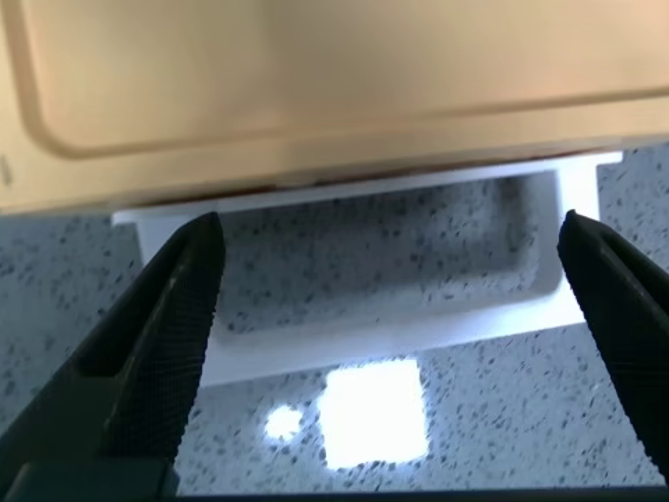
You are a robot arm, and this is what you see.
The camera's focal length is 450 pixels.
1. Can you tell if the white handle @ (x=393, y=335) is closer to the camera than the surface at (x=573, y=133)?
No.
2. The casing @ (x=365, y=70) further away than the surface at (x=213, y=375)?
No.
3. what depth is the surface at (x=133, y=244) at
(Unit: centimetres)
Approx. 17.6 centimetres.
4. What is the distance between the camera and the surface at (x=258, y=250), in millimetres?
Approx. 180 millimetres.
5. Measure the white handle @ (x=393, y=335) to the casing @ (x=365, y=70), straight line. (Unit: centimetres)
Approx. 8.0 centimetres.
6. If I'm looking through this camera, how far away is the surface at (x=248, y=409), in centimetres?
Approx. 18.4 centimetres.
